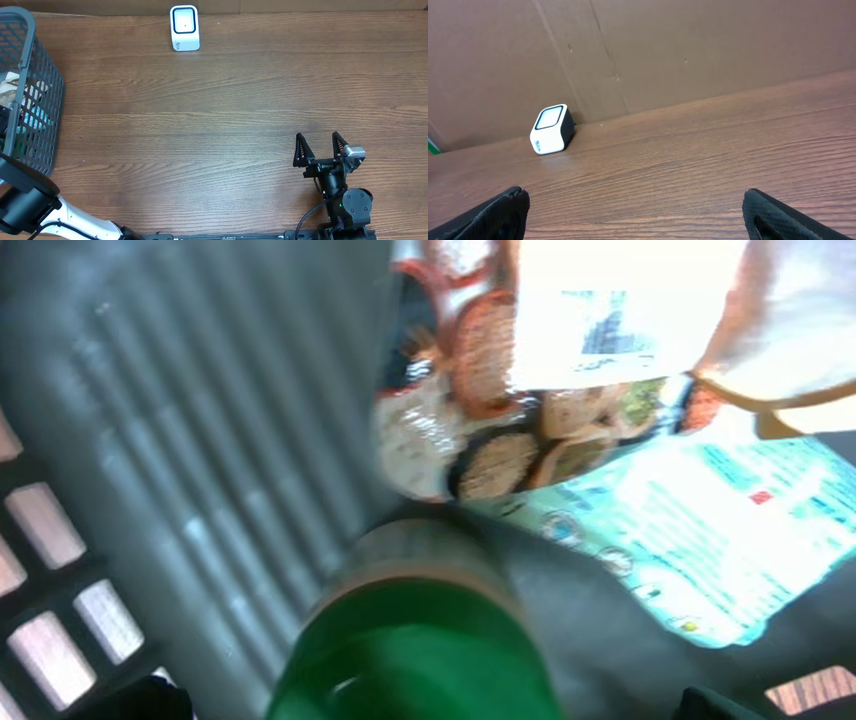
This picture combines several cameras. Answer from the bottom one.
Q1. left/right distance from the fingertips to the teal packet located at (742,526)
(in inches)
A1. right: 3.6 in

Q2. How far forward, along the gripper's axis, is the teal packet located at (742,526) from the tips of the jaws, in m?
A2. approximately 0.060 m

